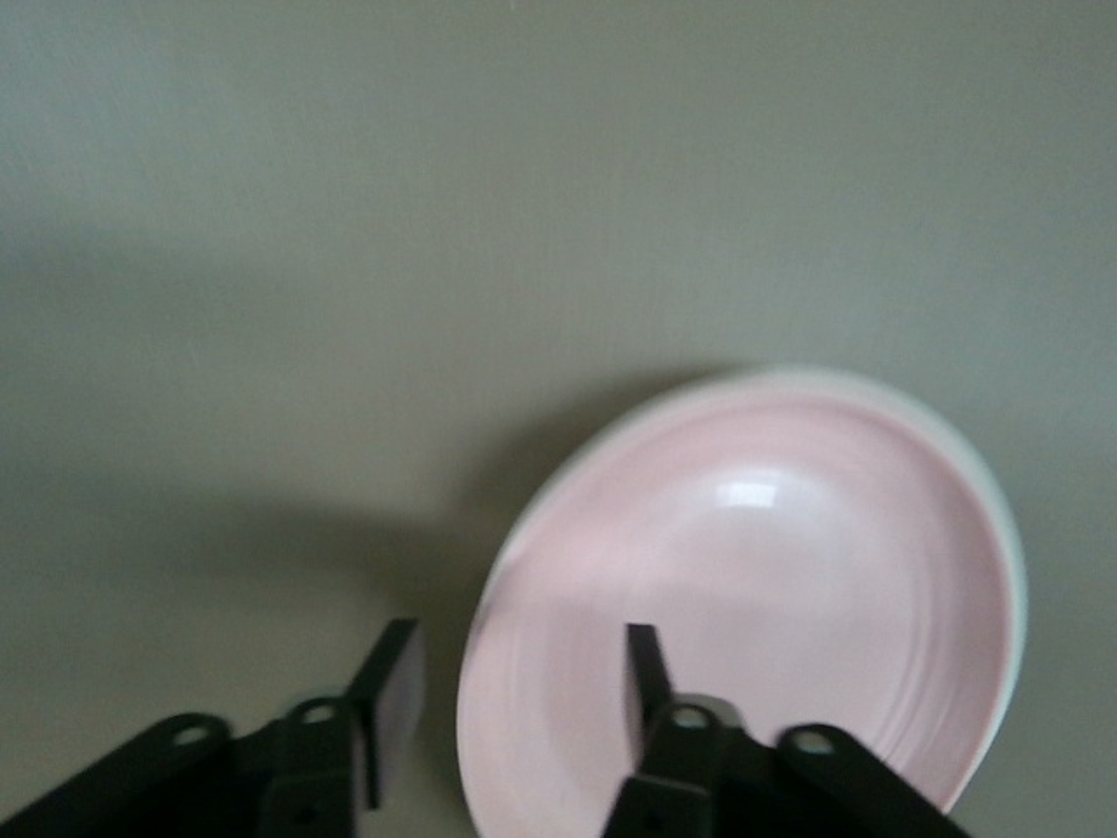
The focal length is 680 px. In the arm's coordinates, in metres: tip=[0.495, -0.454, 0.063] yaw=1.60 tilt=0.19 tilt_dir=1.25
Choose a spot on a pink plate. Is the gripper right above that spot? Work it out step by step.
Pink plate: pixel (812, 540)
Going straight down, the gripper lands at: (507, 620)
Error right in the picture ~ 0.099 m
Error up in the picture ~ 0.015 m
Picture right, in the arm's axes = (cos(yaw), sin(yaw)) = (cos(1.60), sin(1.60)) = (-0.029, 1.000)
Picture up, in the arm's axes = (-sin(yaw), cos(yaw)) = (-1.000, -0.029)
Move = error right * picture right + error up * picture up = 0.099 * (-0.029, 1.000) + 0.015 * (-1.000, -0.029) = (-0.018, 0.099) m
New position = tip + move = (0.495, -0.454) + (-0.018, 0.099) = (0.477, -0.355) m
Distance to move = sqrt((-0.018)**2 + 0.099**2) = 0.101 m
Lined up (within 0.02 m)? 0.101 >= 0.02, so no
